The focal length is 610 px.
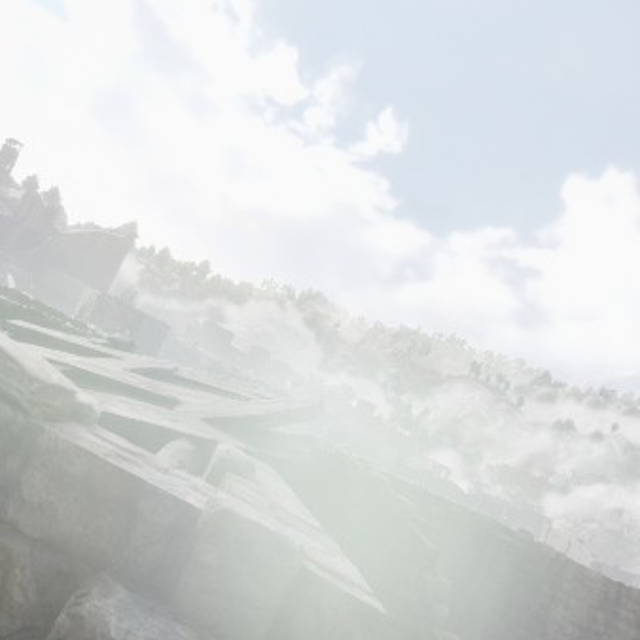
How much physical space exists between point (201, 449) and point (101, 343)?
5891mm

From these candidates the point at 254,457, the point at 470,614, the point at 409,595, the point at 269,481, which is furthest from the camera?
the point at 470,614

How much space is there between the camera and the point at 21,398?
1988mm

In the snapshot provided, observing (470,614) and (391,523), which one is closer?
(391,523)

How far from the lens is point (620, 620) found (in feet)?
71.9

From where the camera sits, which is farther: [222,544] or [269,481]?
[269,481]

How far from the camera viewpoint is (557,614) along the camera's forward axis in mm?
21704

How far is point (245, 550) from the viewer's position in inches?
77.0

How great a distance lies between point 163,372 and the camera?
30.8 feet

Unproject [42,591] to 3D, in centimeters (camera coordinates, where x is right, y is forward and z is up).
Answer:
(-90, 189, -88)

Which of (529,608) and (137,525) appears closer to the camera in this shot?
(137,525)

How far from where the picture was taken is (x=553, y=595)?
21776 mm

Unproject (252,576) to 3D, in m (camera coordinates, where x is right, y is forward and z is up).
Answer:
(-0.23, 1.95, -0.84)

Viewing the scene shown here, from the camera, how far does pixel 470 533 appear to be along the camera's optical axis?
21608 mm

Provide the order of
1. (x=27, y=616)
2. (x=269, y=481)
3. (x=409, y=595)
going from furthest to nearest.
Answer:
(x=409, y=595), (x=269, y=481), (x=27, y=616)

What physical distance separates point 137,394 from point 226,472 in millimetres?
4428

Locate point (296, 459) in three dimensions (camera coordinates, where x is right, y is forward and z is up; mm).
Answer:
(-276, 6400, -1486)

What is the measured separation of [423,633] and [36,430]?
11.6 meters

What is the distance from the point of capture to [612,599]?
21996 mm

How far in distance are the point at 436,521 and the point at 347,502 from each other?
10.9 m

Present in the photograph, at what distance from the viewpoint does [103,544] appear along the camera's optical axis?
193 centimetres

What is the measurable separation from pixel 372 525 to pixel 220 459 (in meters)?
8.82

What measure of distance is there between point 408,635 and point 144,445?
6.16 m
